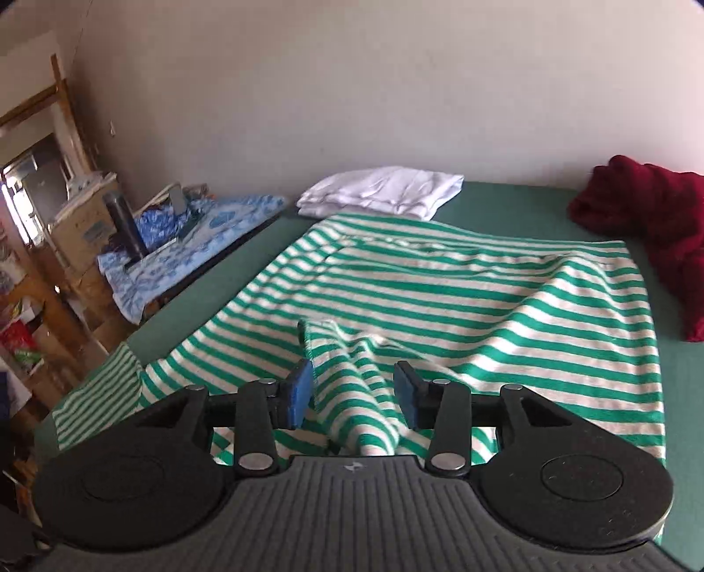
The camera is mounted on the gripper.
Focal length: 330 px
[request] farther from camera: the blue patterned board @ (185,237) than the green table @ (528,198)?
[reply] yep
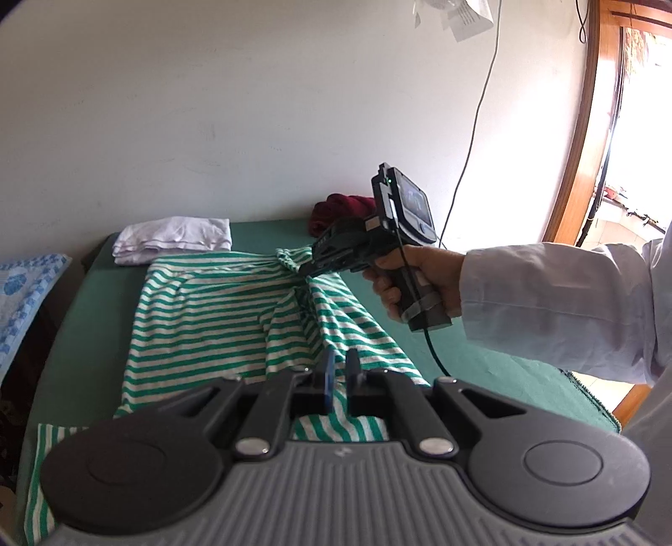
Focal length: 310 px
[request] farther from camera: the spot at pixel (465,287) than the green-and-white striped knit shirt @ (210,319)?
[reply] nope
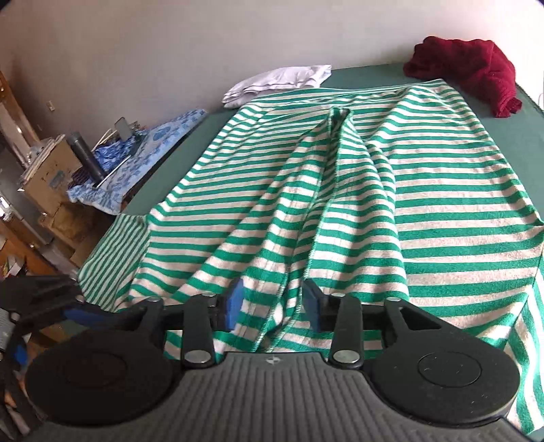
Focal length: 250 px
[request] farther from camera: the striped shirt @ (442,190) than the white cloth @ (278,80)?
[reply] nope
